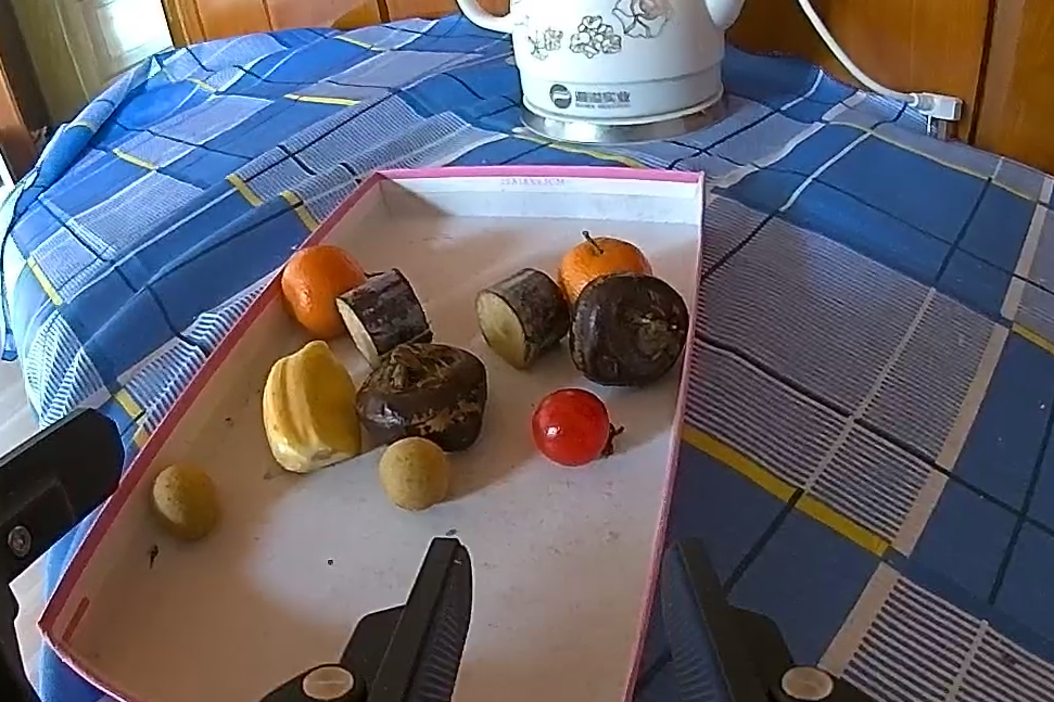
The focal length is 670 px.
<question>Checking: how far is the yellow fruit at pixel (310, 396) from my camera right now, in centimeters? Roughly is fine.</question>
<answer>23 cm.</answer>
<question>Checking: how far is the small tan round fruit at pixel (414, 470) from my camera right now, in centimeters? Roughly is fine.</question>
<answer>21 cm.</answer>
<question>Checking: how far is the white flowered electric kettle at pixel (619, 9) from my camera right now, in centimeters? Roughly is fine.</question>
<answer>37 cm.</answer>
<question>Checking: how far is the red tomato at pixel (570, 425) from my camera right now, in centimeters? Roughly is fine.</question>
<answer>22 cm.</answer>
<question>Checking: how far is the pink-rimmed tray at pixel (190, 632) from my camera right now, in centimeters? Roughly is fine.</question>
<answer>19 cm.</answer>
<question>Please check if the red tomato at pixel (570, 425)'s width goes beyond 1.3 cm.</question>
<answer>Yes.</answer>
